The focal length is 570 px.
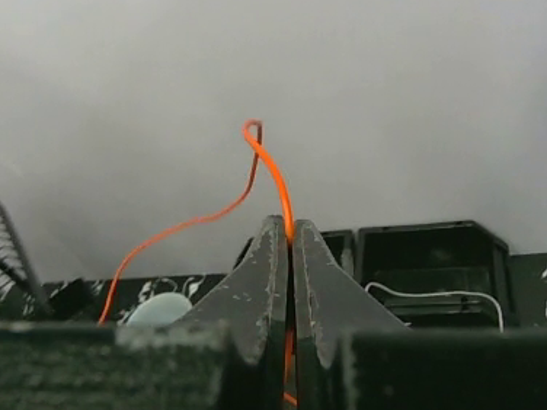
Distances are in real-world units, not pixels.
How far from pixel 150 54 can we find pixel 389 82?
9.82 inches

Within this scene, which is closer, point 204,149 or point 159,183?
point 204,149

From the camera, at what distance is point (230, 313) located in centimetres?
8.8

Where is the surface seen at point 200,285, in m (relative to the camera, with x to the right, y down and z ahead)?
(-0.107, 0.117, 0.850)

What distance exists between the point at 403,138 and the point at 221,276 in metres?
0.361

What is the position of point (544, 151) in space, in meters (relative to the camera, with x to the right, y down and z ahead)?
(0.293, -0.057, 0.598)

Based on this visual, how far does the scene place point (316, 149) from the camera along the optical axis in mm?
649

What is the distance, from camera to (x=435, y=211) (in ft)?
2.261

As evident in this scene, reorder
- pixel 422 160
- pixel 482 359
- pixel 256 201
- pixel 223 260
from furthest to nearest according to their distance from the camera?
pixel 223 260 > pixel 256 201 > pixel 422 160 > pixel 482 359

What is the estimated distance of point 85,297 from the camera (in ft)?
2.748

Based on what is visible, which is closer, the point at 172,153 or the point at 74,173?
the point at 172,153

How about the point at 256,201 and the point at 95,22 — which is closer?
the point at 95,22

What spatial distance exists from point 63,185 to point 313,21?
421mm

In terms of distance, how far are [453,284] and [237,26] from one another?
412 millimetres

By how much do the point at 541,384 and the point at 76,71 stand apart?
0.655 meters

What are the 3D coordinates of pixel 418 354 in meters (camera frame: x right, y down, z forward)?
(0.009, 0.010, 0.038)

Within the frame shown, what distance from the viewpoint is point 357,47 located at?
1.788 ft

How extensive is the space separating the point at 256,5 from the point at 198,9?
59 millimetres

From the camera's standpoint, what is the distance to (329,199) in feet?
2.316

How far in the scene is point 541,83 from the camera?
539 millimetres

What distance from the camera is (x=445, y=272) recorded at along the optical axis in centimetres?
73.1

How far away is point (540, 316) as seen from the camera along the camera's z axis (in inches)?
25.70

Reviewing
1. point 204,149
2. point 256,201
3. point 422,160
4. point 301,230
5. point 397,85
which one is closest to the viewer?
point 301,230
